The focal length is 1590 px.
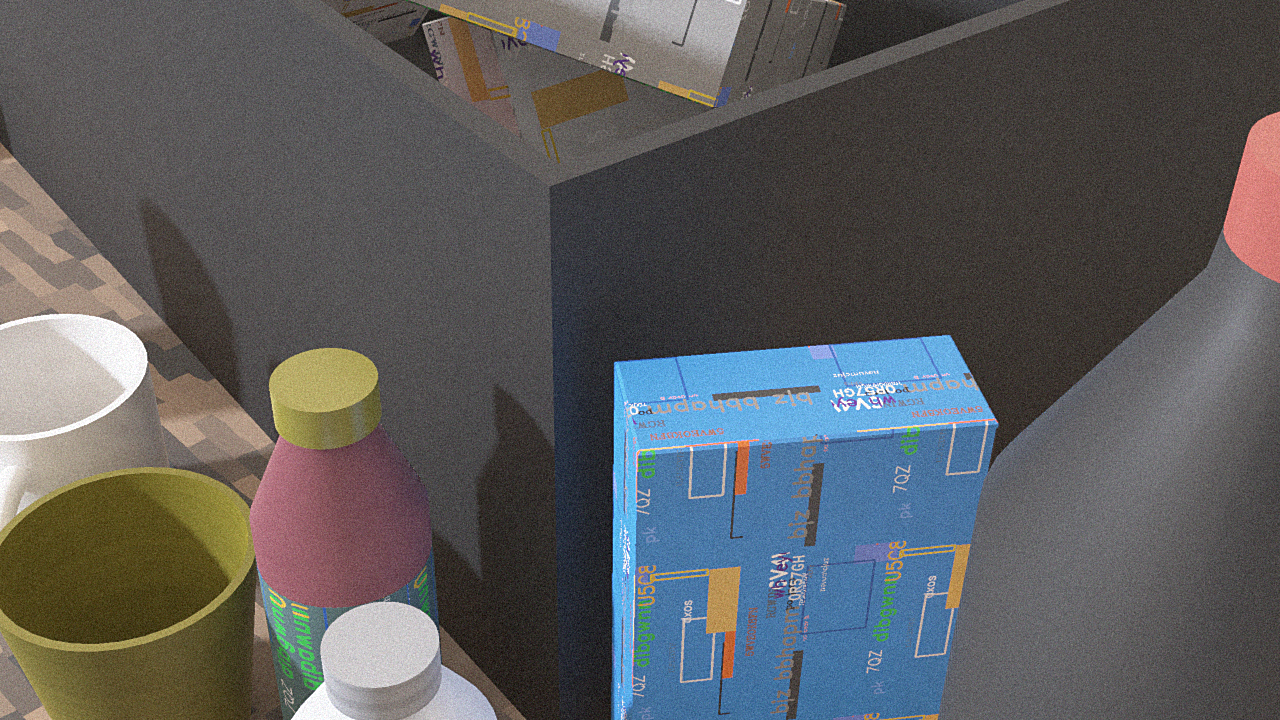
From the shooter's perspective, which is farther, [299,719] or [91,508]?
[91,508]

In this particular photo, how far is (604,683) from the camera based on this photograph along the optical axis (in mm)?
529

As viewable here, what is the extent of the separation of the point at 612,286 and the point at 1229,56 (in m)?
0.283

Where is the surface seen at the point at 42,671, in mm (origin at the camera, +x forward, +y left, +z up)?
(472, 178, -93)

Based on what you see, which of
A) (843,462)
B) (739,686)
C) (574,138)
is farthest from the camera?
(574,138)

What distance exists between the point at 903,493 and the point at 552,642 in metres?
0.141

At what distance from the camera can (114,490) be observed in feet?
1.718

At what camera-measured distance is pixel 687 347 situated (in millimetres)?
471

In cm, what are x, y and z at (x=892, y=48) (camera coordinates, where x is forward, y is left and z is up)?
(47.4, -7.5, 9.3)

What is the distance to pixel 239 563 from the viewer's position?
1.704 ft

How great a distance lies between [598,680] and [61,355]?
0.804ft

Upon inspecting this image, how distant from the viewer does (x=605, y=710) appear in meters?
0.538

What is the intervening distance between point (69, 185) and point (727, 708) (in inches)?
19.13

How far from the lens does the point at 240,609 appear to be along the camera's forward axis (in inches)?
19.28

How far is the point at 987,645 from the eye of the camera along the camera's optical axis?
0.281 m

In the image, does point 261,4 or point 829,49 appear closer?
point 261,4

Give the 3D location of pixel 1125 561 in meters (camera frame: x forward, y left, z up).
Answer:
(0.253, -0.077, -0.032)

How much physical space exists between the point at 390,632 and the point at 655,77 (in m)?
0.292

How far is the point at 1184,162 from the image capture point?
1.975 ft

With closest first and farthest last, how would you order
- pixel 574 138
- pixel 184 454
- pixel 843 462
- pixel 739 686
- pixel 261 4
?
pixel 843 462, pixel 739 686, pixel 261 4, pixel 184 454, pixel 574 138

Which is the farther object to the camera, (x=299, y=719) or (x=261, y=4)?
(x=261, y=4)

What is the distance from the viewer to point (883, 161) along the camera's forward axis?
1.594 ft
